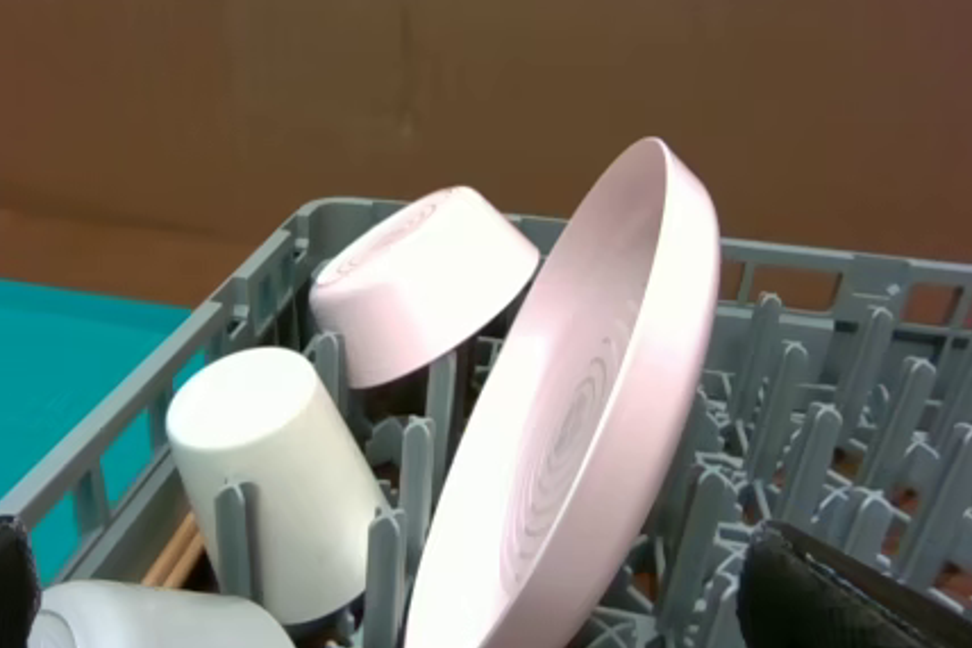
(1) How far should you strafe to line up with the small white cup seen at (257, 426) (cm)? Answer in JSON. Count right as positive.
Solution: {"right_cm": -4.4}
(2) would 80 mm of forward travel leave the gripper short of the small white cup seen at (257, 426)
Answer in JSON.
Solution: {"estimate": true}
